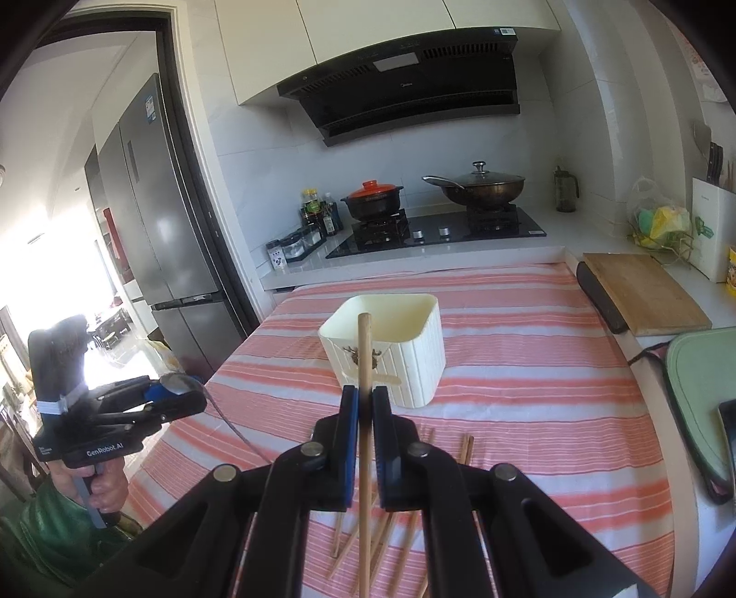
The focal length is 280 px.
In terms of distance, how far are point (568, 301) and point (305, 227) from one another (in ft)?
3.471

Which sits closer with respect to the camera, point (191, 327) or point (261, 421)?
point (261, 421)

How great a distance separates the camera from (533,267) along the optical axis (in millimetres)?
662

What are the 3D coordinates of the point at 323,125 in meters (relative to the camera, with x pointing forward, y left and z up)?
(1.027, 0.176, 0.850)

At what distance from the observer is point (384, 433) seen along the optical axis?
0.285ft

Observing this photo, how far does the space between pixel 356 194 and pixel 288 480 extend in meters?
1.079

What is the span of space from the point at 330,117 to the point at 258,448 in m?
1.223

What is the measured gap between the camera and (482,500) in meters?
0.062

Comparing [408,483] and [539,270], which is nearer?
[408,483]

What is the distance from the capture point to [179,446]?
16.66 inches

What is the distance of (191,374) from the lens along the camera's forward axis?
160.4 centimetres

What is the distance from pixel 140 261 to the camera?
116.9 cm

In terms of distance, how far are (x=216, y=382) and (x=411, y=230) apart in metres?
0.847

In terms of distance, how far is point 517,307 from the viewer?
54.1cm

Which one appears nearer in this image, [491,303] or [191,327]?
[491,303]

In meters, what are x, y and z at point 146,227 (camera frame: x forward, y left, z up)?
(1.012, 1.041, 0.437)

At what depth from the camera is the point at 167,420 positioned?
16.3 cm

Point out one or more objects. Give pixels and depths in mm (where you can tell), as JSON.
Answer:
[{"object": "holder", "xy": [405, 350], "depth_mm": 348}, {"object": "wooden cutting board", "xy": [644, 295]}, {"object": "green mat", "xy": [699, 377]}]
